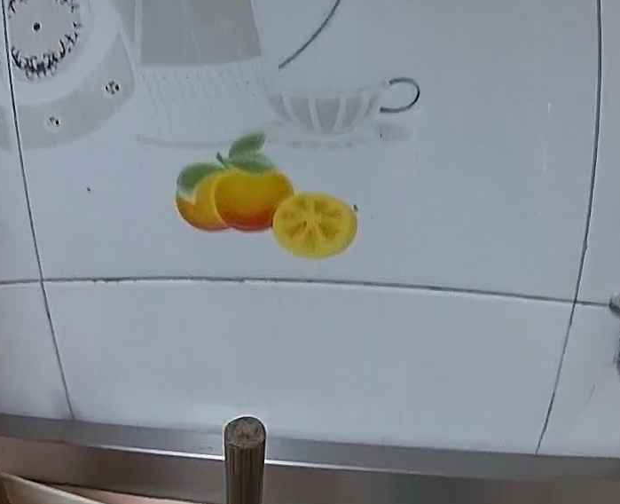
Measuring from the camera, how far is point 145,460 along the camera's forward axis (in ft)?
1.091

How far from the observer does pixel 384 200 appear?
0.963 feet

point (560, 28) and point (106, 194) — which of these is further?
point (106, 194)

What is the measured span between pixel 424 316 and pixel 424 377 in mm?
41

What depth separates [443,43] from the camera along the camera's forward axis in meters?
0.265

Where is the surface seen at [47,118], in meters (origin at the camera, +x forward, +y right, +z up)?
(0.293, -0.149, 0.087)

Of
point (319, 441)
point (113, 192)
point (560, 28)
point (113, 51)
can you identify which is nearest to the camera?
point (560, 28)

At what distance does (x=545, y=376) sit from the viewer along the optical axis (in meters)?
0.314

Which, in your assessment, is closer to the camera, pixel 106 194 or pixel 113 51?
pixel 113 51

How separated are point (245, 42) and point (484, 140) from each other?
0.433ft

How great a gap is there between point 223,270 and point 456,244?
0.435 feet

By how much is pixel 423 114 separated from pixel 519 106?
52 mm

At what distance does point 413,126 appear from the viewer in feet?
0.918

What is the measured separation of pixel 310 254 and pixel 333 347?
5.9 cm

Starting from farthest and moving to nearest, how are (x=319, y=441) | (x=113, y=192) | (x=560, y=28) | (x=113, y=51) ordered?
1. (x=319, y=441)
2. (x=113, y=192)
3. (x=113, y=51)
4. (x=560, y=28)

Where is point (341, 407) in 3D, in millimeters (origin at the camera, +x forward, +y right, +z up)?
(334, 20, -97)

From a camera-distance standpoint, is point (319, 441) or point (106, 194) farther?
point (319, 441)

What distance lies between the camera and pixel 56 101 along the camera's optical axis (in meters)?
0.290

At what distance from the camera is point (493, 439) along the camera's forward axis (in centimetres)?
33.0

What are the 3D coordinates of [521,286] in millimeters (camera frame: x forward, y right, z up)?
(299, 122, -14)

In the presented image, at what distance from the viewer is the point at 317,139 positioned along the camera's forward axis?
0.287 m

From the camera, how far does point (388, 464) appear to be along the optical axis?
32.4 centimetres

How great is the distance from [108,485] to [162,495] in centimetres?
4.2
